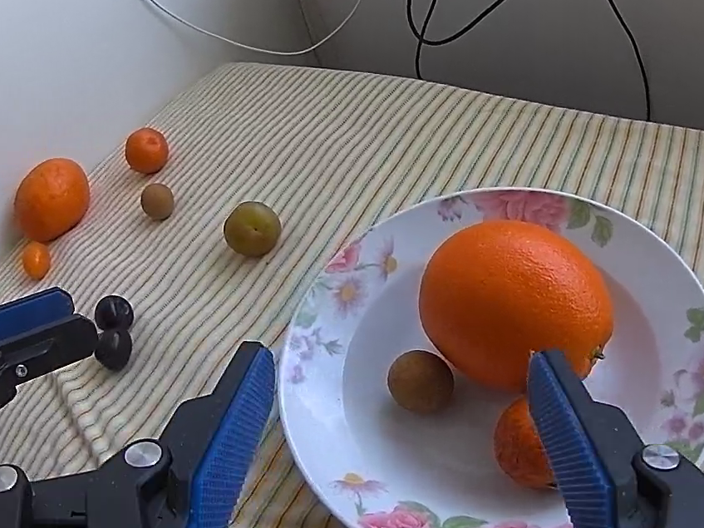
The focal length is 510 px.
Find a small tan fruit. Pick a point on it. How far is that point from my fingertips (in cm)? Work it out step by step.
Where the fingertips would meet: at (400, 365), depth ≈ 12.9 cm
Small tan fruit: at (418, 376), depth ≈ 19.4 cm
Forward = object depth - fingertip depth = 19.4 - 12.9 = 6.5 cm
Right of the fingertips ≈ 0.8 cm
Down from the fingertips ≈ 2.3 cm
Total distance = √(forward² + right² + down²) = √(6.5² + 0.8² + 2.3²) = 6.9 cm
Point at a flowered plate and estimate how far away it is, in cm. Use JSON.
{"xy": [423, 489], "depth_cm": 16.8}
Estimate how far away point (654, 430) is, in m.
0.159
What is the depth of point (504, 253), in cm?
17.4
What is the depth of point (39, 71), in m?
0.347
